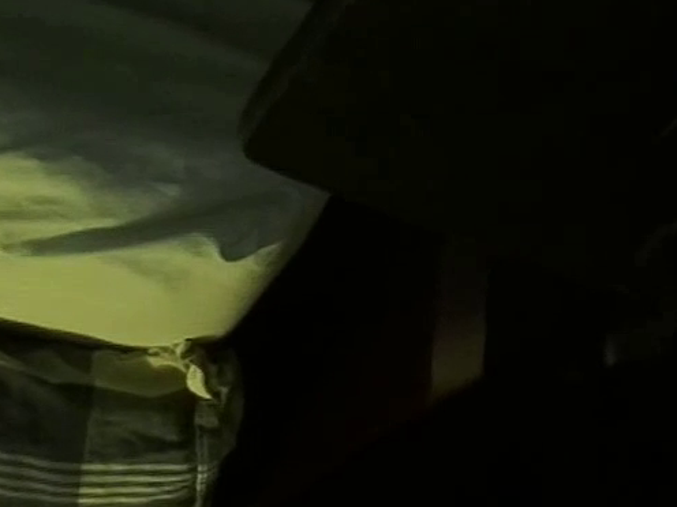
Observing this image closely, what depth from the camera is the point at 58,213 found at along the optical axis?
1.638 ft

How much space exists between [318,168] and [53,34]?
0.232 m

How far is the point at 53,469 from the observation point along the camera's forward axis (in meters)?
0.741

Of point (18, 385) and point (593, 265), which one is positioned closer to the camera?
point (593, 265)

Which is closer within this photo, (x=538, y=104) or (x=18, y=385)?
(x=538, y=104)

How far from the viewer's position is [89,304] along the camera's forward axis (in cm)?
63.1

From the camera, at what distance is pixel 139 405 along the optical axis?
0.734 meters

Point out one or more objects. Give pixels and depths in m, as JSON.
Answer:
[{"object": "pale sheet", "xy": [17, 203], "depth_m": 0.497}]

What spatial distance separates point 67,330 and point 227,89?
27.1cm

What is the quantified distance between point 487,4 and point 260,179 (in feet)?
1.044

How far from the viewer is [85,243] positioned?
51.1cm

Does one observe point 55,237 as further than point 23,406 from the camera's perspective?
No

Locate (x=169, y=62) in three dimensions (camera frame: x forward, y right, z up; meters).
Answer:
(0.497, -0.078, 0.092)

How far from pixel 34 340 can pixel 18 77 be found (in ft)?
1.017

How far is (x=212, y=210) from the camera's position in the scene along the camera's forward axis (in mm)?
508

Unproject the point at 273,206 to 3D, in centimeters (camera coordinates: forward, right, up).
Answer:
(51.6, -3.1, 2.4)

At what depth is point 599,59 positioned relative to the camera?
218mm

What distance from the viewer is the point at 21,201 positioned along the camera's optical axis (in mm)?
495
